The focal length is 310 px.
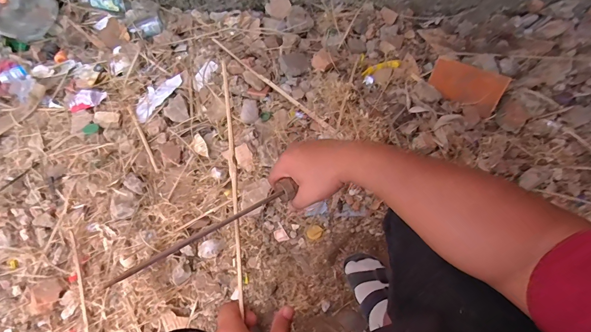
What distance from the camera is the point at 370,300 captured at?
691 mm

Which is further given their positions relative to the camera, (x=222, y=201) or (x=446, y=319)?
(x=222, y=201)

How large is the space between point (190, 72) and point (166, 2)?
367mm

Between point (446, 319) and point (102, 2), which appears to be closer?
point (446, 319)

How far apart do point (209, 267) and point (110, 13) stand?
996 mm

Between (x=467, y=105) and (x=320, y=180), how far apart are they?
27.14 inches

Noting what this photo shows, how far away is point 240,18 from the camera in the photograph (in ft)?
3.652

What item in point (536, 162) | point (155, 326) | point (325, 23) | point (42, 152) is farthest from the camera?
point (325, 23)

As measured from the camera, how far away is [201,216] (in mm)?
826

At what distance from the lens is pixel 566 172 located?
80.8 cm

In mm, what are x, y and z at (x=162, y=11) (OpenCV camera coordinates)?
(-489, -570, 1182)

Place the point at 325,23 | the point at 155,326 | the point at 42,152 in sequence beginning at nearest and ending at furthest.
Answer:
1. the point at 155,326
2. the point at 42,152
3. the point at 325,23

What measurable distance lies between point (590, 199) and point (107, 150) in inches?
52.73

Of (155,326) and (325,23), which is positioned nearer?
(155,326)

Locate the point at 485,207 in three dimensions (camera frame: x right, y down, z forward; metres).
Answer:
(0.184, 0.040, 0.295)

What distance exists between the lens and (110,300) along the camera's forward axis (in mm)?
766

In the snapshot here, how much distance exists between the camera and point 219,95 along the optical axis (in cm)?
96.9

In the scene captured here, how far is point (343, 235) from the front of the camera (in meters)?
0.806

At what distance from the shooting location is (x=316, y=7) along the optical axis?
1.155 meters

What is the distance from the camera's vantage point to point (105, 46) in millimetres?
1125

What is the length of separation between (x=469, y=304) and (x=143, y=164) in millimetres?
858

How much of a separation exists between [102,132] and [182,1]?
579mm

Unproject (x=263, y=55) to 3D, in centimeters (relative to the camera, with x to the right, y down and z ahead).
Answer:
(-10.5, -37.2, 106.1)
